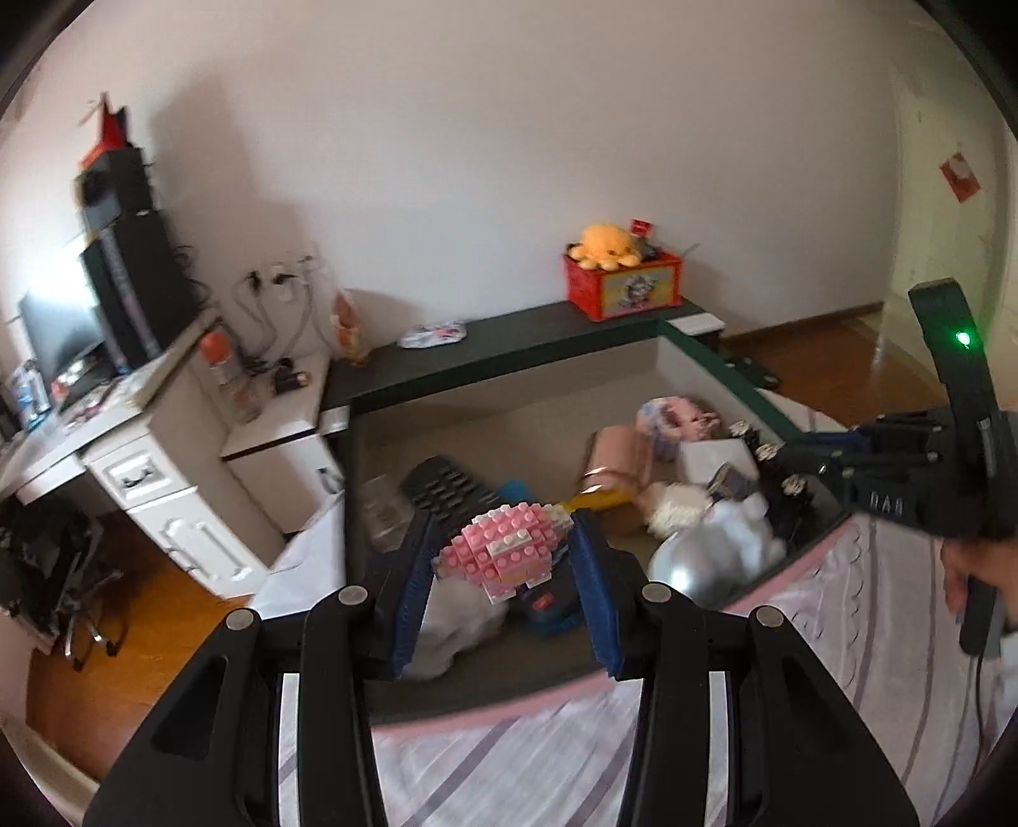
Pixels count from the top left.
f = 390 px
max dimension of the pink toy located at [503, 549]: 4 cm
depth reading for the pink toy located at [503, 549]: 11 cm
